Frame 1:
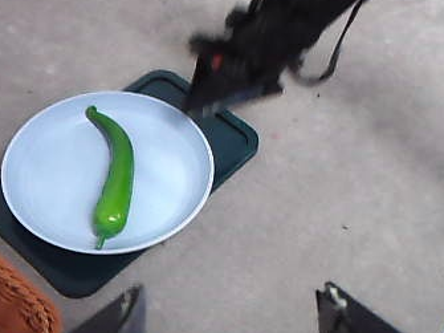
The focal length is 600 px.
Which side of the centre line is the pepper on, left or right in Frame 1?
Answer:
left
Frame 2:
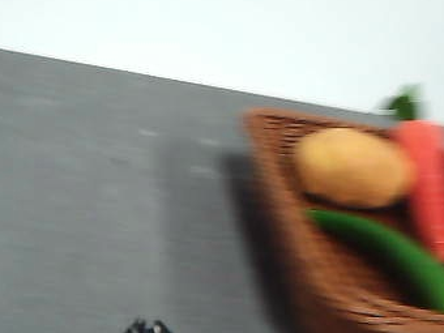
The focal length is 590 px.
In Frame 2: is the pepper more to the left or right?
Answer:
right
